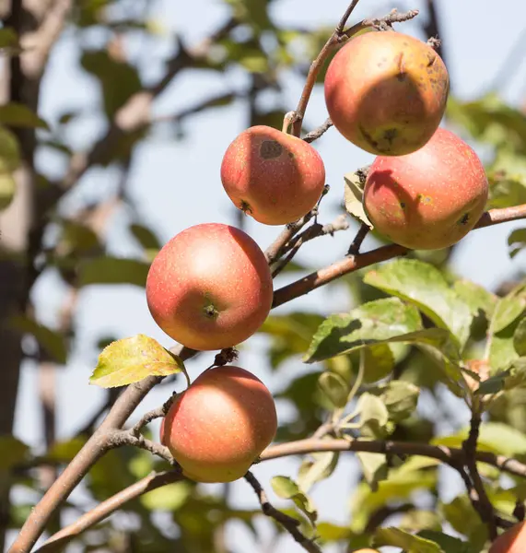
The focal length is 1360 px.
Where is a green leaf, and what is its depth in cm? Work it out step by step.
Location: (362, 328)
Edges: (305, 354), (416, 310)
Size in pixels = √((416 - 305)² + (354 - 310)²) = 119 px
Physical size ≈ 7.6 cm
Distance = focal length · physical size / size in pixels = 1360 · 7.6 / 119 = 86.9 cm
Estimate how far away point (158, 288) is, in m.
0.735
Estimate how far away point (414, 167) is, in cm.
74.2
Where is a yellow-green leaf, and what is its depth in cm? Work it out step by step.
Location: (134, 362)
Edges: (95, 369), (178, 357)
Size in pixels = √((178 - 95)² + (369 - 357)²) = 84 px
Physical size ≈ 4.5 cm
Distance = focal length · physical size / size in pixels = 1360 · 4.5 / 84 = 72.9 cm
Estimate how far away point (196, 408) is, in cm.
72.7
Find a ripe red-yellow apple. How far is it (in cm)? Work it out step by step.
Location: (209, 287)
Edges: (170, 336), (249, 236)
Size in pixels = √((249 - 170)² + (336 - 236)²) = 127 px
Physical size ≈ 6.8 cm
Distance = focal length · physical size / size in pixels = 1360 · 6.8 / 127 = 72.8 cm
